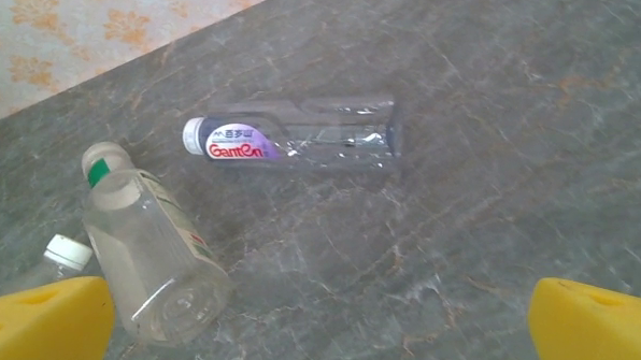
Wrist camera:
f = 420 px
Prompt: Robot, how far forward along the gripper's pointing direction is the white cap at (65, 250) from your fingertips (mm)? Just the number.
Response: 185

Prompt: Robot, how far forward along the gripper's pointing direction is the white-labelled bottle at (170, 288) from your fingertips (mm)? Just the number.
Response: 120

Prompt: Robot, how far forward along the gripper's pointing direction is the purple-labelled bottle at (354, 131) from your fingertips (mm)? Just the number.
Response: 196

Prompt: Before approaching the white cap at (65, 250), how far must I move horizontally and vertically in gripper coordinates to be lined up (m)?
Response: 0.199 to the left, 0.148 down

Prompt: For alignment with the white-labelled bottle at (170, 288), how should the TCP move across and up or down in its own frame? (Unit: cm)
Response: 9.1 to the left, 12.0 down

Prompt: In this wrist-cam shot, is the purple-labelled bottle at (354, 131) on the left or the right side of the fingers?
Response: right

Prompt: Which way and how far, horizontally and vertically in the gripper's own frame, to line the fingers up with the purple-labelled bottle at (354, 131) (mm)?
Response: 24 to the right, 50 down

